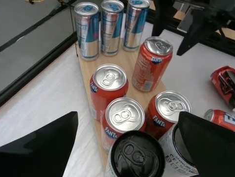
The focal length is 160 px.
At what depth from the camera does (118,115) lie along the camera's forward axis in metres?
0.216

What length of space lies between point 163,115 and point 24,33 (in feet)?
7.060

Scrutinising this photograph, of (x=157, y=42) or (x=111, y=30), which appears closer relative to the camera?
(x=157, y=42)

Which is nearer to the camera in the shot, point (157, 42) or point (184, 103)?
point (184, 103)

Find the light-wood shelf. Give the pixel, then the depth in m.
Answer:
(87, 73), 0.408 m

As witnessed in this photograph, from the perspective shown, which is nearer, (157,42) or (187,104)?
(187,104)

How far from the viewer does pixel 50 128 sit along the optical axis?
0.250 feet

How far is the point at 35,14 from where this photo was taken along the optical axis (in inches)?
83.36

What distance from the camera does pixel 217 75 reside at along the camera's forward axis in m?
0.461

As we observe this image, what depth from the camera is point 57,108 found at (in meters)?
0.388

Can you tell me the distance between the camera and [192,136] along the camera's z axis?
91 millimetres

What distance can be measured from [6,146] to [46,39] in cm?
204.1

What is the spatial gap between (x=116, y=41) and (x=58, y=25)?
74.99 inches

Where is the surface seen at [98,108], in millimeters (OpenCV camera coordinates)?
(-33, 35, 276)

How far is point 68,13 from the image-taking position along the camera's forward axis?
2.200 metres

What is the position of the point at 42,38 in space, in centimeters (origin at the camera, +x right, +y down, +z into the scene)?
(-89.9, -58.9, 184.8)

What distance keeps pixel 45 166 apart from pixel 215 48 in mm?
677

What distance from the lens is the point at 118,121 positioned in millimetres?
211
